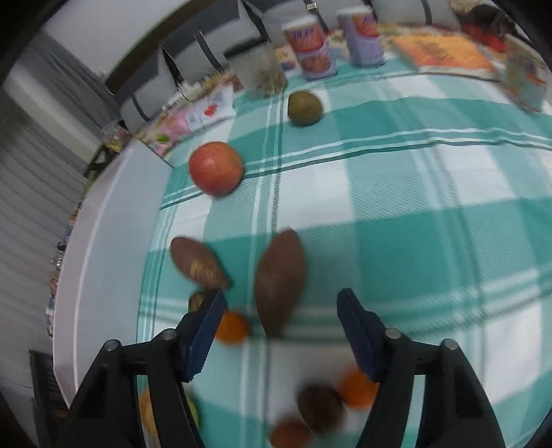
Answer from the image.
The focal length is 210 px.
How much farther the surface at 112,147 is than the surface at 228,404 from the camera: 915 mm.
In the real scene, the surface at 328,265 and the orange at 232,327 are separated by 95 mm, point to point.
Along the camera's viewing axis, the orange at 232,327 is 163 mm out.
